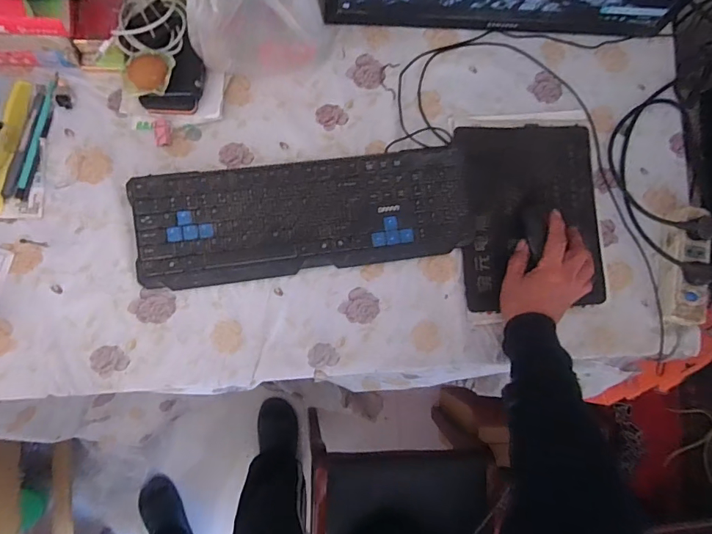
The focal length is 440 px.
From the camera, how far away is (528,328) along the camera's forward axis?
61.8 cm

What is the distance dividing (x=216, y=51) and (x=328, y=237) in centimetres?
26.3

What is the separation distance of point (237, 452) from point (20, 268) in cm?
125.0

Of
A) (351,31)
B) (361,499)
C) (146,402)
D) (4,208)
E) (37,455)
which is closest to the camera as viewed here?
(4,208)

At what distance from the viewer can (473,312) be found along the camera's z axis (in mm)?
615

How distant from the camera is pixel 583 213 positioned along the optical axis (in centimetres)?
65.7

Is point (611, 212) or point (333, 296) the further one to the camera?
point (611, 212)

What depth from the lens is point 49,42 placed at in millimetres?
526

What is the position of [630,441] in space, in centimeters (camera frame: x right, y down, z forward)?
(73.8, 47.0, 118.4)

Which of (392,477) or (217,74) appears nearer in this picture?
(217,74)

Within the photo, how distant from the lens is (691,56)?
2.271 ft

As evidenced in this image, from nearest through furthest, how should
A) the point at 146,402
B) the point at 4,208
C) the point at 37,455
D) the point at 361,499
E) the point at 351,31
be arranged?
the point at 4,208
the point at 351,31
the point at 361,499
the point at 146,402
the point at 37,455

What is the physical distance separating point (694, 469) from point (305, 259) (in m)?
1.141

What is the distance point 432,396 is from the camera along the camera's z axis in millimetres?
1469

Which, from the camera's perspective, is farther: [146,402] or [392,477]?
[146,402]

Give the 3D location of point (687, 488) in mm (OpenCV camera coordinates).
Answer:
(802, 537, 1066)

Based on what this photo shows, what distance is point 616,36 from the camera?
2.206ft

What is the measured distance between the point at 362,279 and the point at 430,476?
59.2 cm

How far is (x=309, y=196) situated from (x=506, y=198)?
28.3 centimetres

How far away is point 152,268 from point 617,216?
65.2cm

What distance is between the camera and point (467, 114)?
63.6 centimetres

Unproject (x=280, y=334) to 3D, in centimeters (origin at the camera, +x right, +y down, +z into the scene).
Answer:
(-9.8, 8.9, 57.5)

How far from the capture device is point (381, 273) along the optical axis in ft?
1.966
